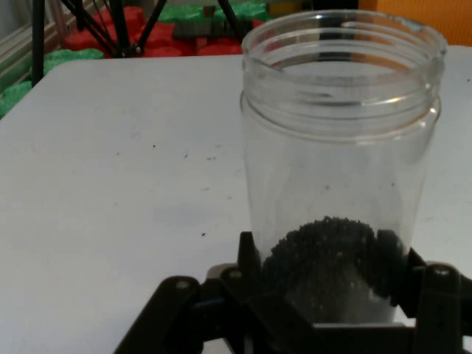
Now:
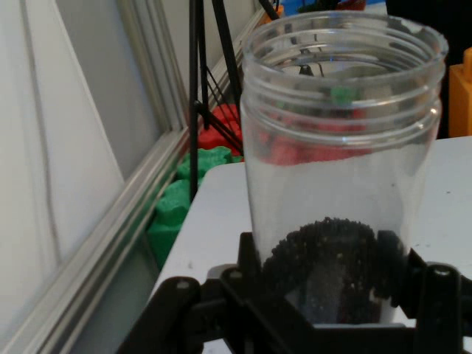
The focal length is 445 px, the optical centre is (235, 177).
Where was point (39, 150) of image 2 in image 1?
out of view
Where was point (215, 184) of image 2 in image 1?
[61, 80]
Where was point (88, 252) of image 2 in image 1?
out of view
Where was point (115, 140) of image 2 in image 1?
out of view
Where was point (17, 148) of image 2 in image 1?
out of view
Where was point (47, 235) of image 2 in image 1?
out of view
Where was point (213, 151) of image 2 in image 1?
[81, 53]
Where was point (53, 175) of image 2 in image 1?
out of view
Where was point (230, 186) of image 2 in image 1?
[79, 84]
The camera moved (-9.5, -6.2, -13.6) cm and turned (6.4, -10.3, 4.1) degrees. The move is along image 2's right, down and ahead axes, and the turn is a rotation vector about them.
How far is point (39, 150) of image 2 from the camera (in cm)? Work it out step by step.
Match in image 1: out of view, so can't triangulate
Depth by eye ≈ 70.6 cm
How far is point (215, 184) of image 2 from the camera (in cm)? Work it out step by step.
Match in image 1: (61, 80)
Lens distortion: small
With the camera's turn undone = (61, 80) rotated by (-6.4, 10.3, -4.1) degrees = (146, 144)
Disparity in x = 146 - 215 = -69 px
Pixels from centre = 146 - 235 = -89 px
Depth = (focal length · move right - pixels from centre · move ahead) / disparity = (445 · (-9.5) - (-89) · (-13.6)) / (-69) = (-4227.5 - 1210.4) / (-69) = -5437.9 / (-69) = 78.8 cm
